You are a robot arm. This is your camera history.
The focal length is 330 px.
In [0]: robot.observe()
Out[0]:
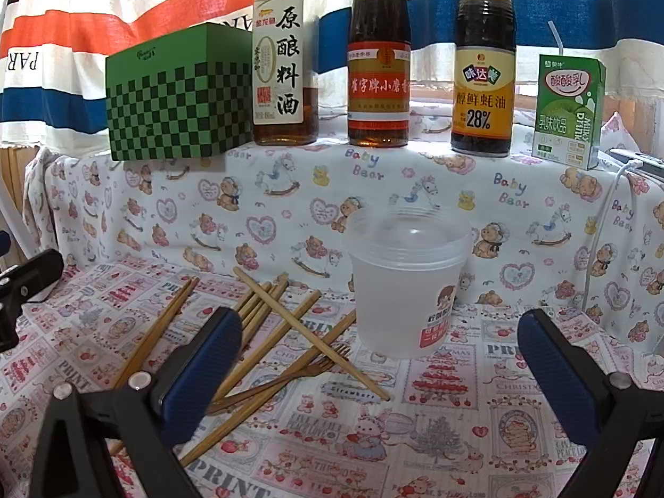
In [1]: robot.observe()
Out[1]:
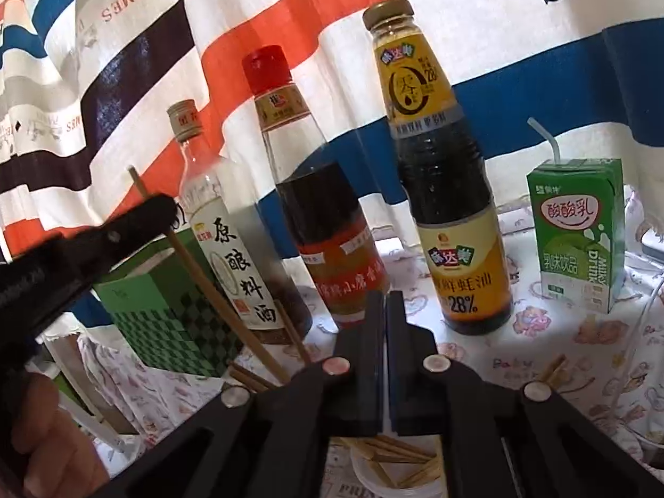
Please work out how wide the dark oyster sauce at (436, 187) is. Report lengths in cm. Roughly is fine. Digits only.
6

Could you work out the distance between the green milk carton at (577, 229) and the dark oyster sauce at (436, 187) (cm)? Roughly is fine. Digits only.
10

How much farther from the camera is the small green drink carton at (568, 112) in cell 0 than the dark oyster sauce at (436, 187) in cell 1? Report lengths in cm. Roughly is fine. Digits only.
6

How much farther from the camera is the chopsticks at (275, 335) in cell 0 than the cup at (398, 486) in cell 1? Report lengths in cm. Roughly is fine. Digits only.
8

